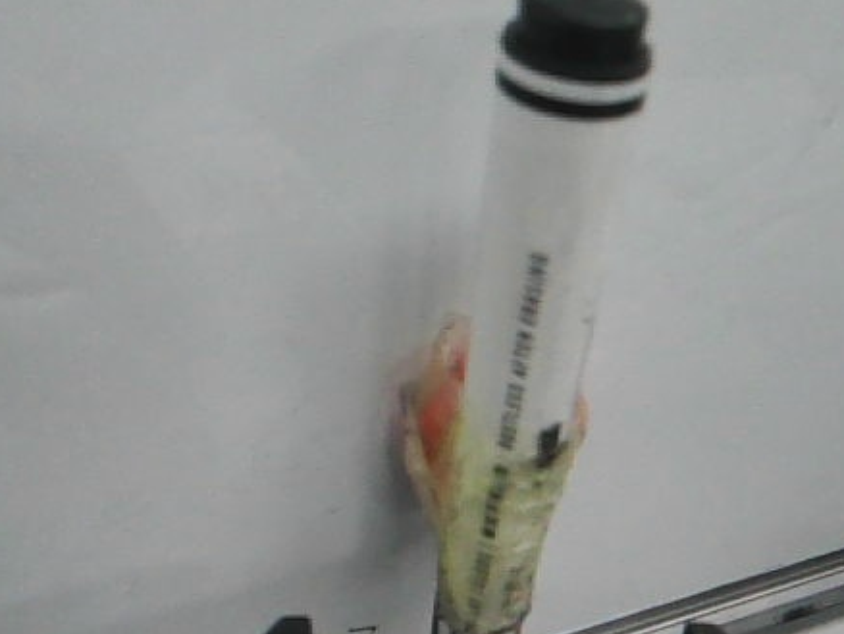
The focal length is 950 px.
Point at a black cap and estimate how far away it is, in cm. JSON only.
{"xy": [575, 35], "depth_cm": 9.3}
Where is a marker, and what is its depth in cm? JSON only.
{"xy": [498, 411], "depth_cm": 12.3}
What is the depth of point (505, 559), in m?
0.141
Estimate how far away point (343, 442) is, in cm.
14.9
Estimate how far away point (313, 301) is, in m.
0.129
